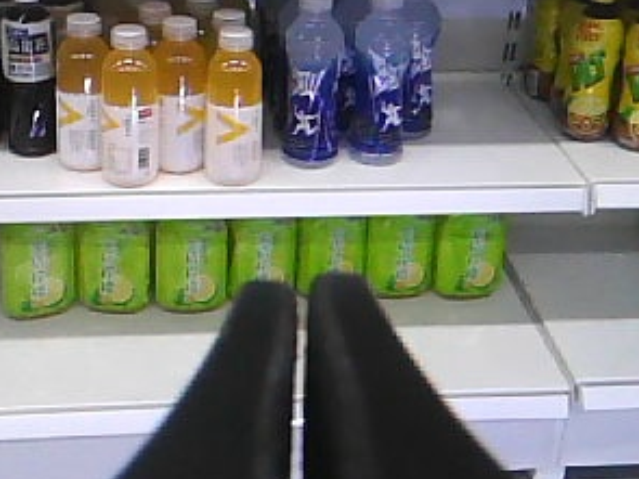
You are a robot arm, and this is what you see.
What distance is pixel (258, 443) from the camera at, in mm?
The camera is 85 millimetres from pixel (258, 443).
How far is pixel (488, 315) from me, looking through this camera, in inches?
I'd say 59.3 inches.
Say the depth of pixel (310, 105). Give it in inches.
About 50.2 inches from the camera.
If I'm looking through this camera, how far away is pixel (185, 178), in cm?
It's about 126.0 centimetres away.
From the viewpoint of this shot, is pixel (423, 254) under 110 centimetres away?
Nope.
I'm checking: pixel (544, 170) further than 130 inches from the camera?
Nope.
